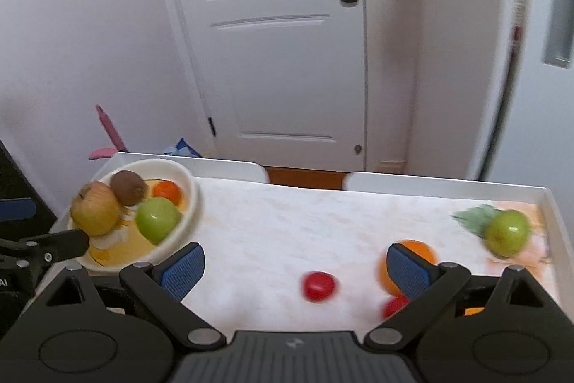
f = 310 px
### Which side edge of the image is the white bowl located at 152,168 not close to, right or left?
Right

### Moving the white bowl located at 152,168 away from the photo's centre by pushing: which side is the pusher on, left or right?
Right

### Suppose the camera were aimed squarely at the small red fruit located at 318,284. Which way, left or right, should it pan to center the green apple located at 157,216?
Left

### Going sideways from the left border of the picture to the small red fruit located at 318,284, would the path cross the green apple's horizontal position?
Yes

